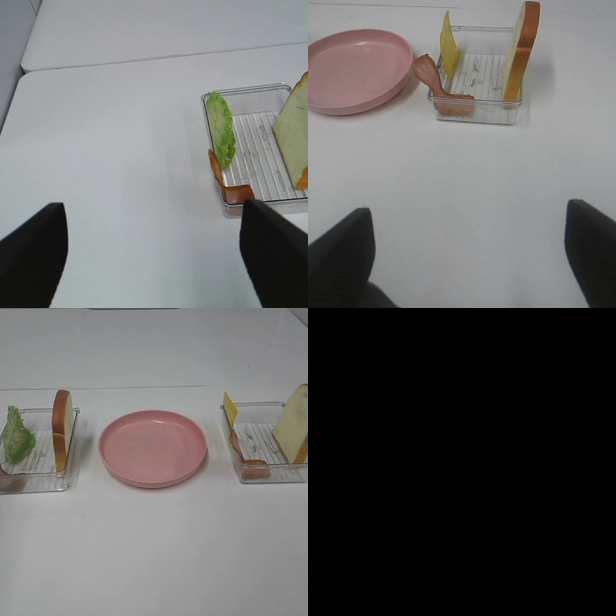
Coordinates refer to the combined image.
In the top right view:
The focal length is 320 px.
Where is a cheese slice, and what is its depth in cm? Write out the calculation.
Location: (448, 44)
Endpoints: (443, 19), (455, 71)
Size in pixels = √((455 − 443)² + (71 − 19)²) = 53 px
Actual size ≈ 8.7 cm
Depth = focal length × actual size ÷ size in pixels = 320 × 8.7 ÷ 53 = 52.5 cm
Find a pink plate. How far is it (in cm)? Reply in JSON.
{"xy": [349, 67], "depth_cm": 56.2}
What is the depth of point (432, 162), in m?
0.43
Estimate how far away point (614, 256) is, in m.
0.09
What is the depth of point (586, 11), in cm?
66.0
